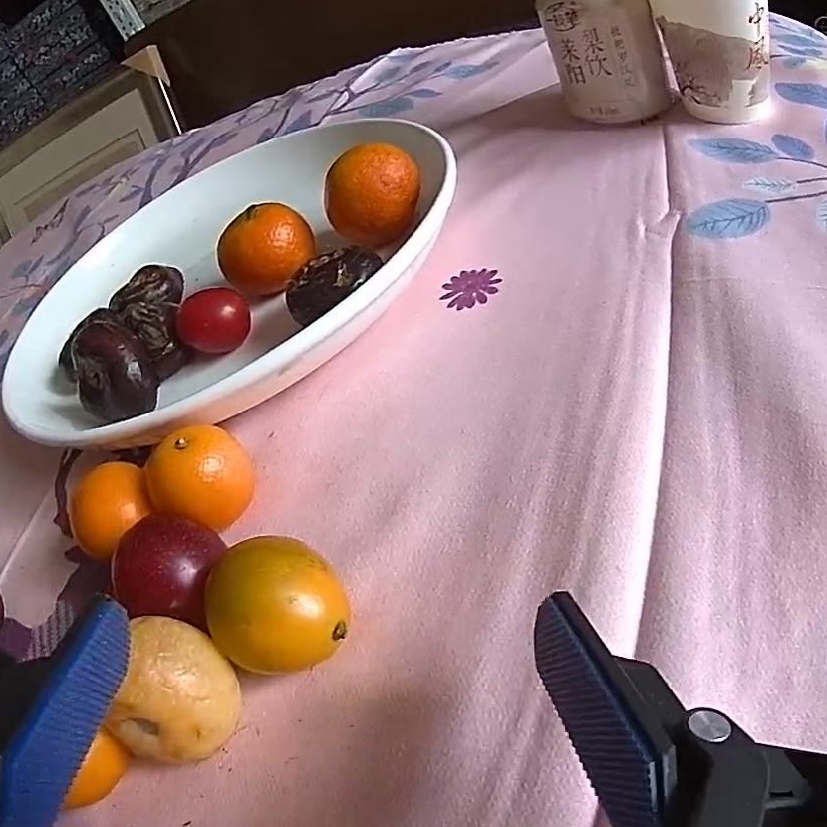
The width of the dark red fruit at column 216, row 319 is 3.2 cm.
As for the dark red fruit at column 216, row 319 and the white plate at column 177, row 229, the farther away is the white plate.
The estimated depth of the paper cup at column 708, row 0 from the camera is 18.9 cm.
